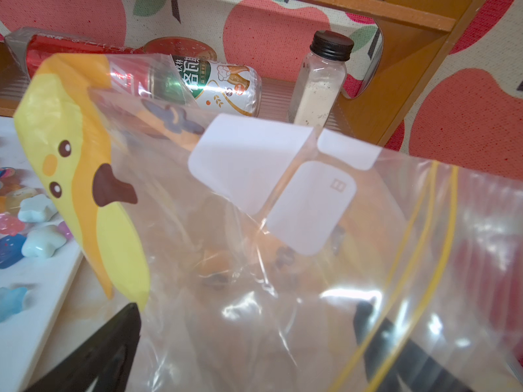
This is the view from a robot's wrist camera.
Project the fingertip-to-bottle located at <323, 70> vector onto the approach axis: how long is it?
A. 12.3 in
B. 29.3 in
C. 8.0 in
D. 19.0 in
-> C. 8.0 in
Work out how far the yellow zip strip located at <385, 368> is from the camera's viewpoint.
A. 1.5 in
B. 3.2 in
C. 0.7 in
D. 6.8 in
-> B. 3.2 in
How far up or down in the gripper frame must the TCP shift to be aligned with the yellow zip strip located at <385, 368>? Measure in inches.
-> 0.1 in down
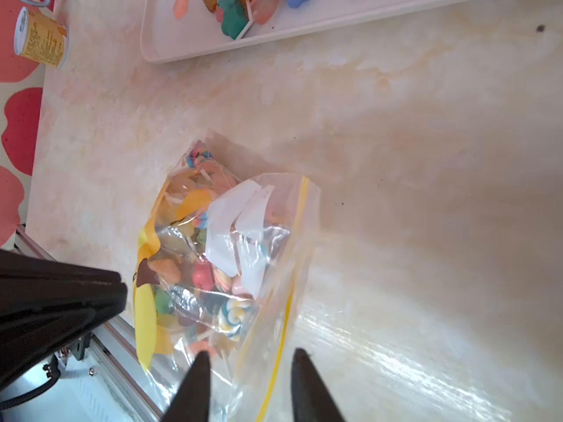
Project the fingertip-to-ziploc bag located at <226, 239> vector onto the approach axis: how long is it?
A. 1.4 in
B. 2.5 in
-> B. 2.5 in
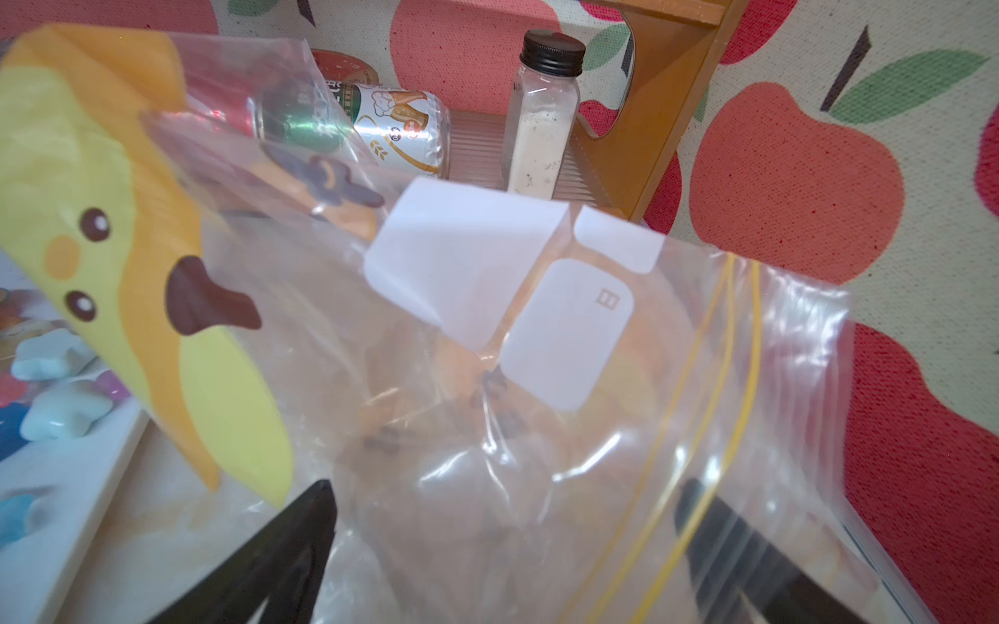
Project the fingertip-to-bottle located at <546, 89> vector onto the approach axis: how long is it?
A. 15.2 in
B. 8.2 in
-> B. 8.2 in
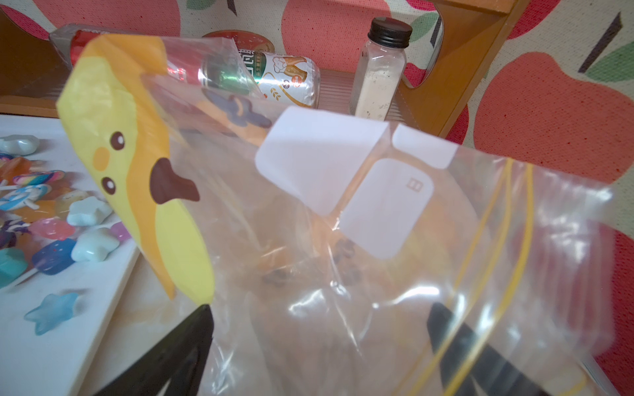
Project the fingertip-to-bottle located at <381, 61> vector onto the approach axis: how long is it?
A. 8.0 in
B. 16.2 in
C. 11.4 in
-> A. 8.0 in
